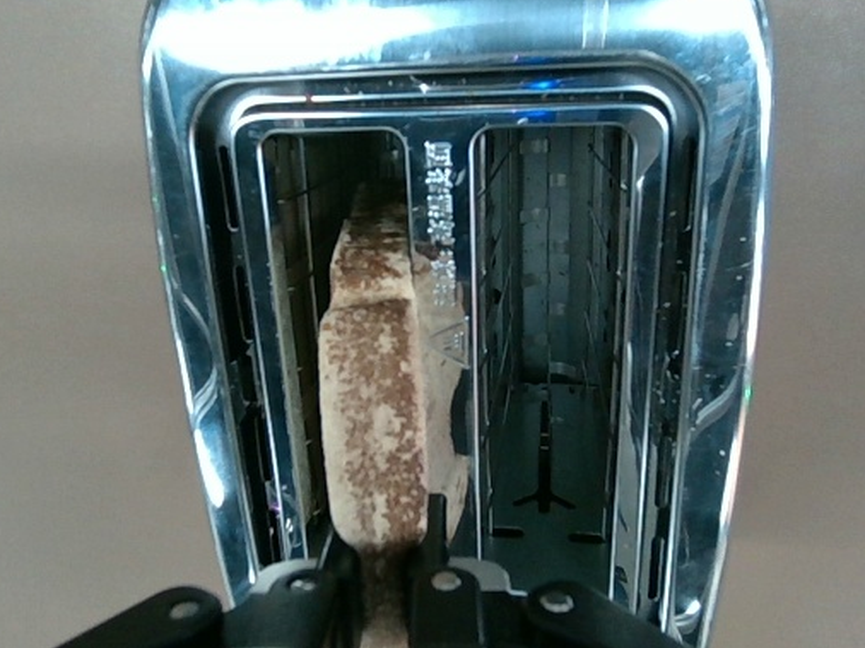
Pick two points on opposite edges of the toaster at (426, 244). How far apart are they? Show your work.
True size ≈ 14.9 cm
Opposite edges: (157, 232), (761, 261)
Apparent size = √((761 − 157)² + (261 − 232)²) = 605 px
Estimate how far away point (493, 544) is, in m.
0.199
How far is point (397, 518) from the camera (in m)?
0.131
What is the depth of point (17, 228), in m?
0.387
